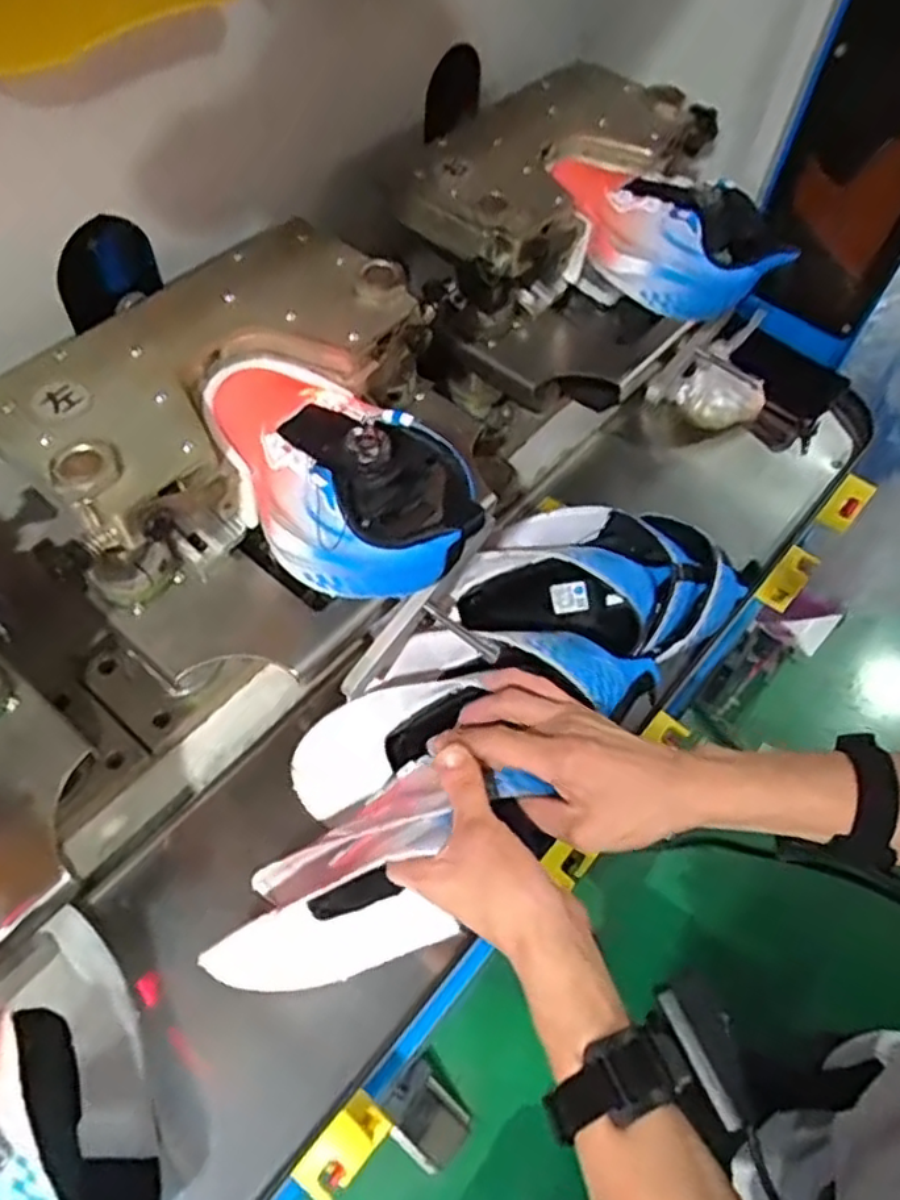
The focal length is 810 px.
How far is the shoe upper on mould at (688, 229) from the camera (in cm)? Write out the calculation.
Endpoints: (577, 214), (798, 252)
True span ~ 18.7 cm
Span in the image = sqrt((798 - 577)**2 + (252 - 214)**2) = 224 px
Depth = focal length * true span / span in the image = 810 * 18.7 / 224 = 67.6 cm
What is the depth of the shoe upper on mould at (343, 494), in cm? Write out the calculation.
Endpoints: (204, 385), (456, 561)
True span ~ 19.4 cm
Span in the image = sqrt((456 - 204)**2 + (561 - 385)**2) = 307 px
Depth = focal length * true span / span in the image = 810 * 19.4 / 307 = 51.2 cm
